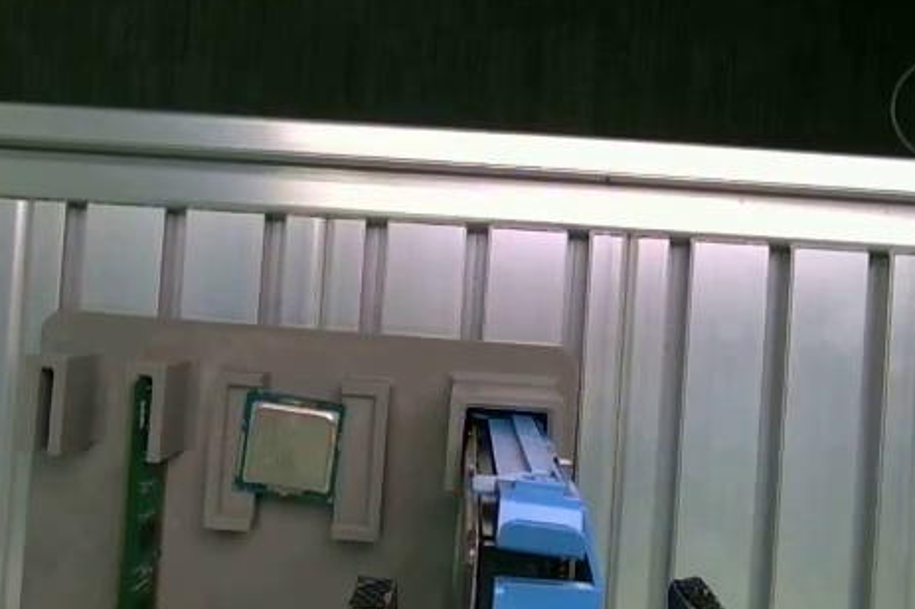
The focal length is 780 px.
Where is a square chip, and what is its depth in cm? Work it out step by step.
Position in the image: (289, 453)
Edges: (283, 494), (296, 398)
Apparent size = sqrt((296 - 283)^2 + (494 - 398)^2) = 97 px
Actual size: about 3.5 cm
Distance from the camera = focal length * actual size / apparent size = 780 * 3.5 / 97 = 28.1 cm
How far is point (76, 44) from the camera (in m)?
1.142
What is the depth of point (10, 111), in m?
0.302
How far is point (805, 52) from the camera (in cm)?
113.6
